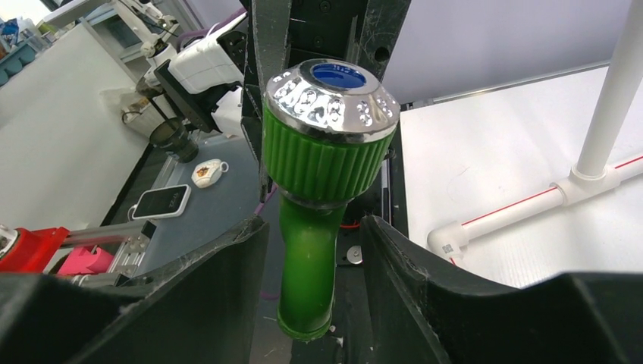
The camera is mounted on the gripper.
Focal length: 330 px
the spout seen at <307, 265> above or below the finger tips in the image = below
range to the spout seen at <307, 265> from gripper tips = 42 mm
